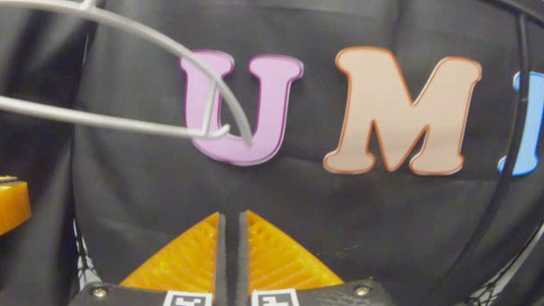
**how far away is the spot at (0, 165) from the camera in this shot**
Roughly 0.446 meters.

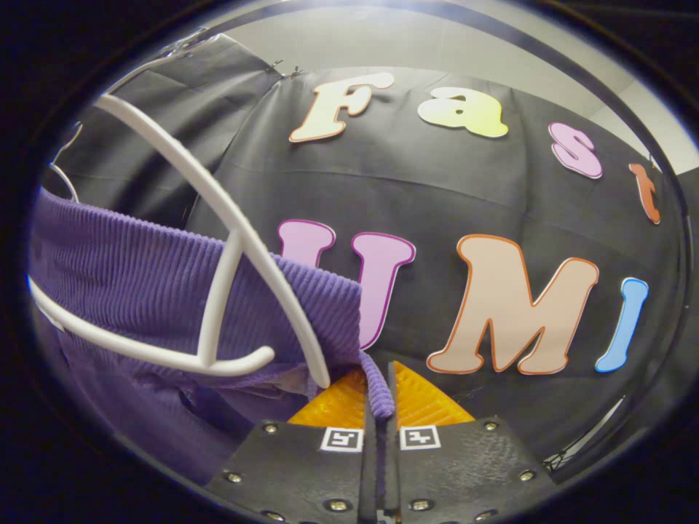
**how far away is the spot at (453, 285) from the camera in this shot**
Roughly 0.371 meters.

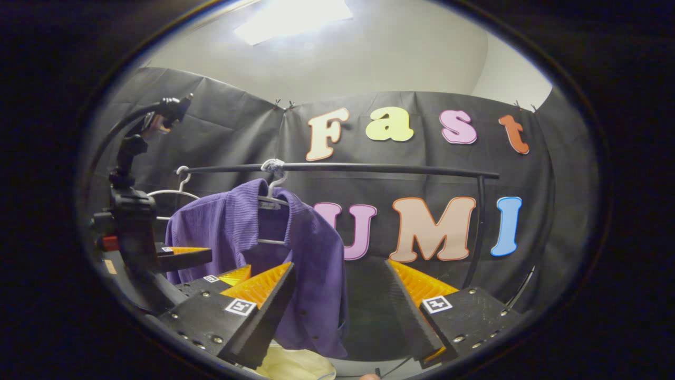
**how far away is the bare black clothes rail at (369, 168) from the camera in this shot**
Roughly 0.319 meters.

